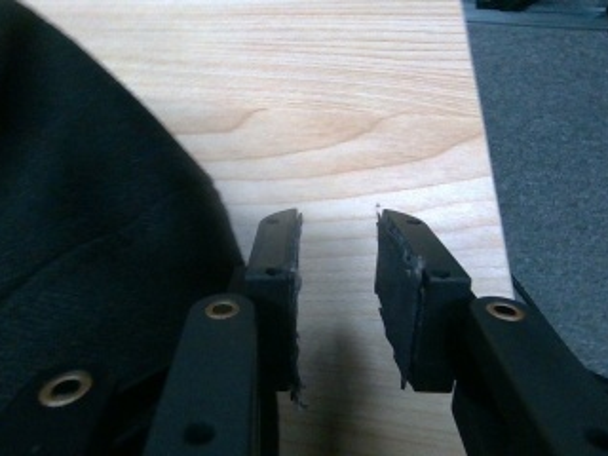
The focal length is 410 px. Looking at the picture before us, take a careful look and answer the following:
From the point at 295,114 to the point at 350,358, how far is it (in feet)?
0.33

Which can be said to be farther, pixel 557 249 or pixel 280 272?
pixel 557 249

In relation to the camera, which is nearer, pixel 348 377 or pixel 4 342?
pixel 4 342

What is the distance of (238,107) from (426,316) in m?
0.13

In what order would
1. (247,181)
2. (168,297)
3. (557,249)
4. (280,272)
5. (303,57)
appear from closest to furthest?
(280,272), (168,297), (247,181), (303,57), (557,249)

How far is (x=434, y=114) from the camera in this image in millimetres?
172

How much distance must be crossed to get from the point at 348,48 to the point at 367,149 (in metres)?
0.06

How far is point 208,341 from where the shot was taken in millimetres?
63

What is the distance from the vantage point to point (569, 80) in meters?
1.02

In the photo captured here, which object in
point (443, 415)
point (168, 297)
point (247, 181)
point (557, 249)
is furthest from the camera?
point (557, 249)

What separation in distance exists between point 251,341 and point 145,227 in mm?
65

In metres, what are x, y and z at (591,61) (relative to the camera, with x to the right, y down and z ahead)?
(0.730, -0.422, 1.052)

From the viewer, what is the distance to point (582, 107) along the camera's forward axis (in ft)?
3.22

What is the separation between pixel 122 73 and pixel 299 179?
101 mm

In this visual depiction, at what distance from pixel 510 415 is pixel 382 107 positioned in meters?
0.14

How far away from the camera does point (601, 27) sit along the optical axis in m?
1.11

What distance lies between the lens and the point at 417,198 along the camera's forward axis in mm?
153

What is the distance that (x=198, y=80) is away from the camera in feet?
0.60

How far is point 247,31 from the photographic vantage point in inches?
7.79

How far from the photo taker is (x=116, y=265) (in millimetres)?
108

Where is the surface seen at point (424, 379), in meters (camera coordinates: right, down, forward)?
(0.024, 0.030, 0.081)

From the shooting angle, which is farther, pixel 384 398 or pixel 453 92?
pixel 453 92

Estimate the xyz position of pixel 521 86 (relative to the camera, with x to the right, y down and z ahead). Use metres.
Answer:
(0.533, -0.347, 1.016)
